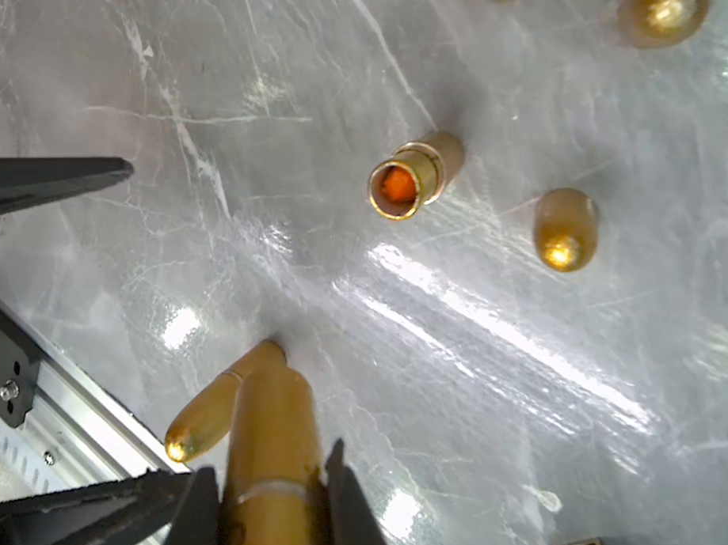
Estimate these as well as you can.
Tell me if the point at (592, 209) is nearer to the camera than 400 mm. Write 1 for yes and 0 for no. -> 1
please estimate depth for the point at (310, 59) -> 210 mm
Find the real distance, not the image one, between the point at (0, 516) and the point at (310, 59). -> 181 mm
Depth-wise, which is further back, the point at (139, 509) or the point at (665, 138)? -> the point at (665, 138)
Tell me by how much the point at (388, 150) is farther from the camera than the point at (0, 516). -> 63 mm
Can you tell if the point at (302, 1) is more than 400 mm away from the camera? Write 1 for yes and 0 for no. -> 0
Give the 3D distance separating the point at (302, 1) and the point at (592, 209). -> 128 mm
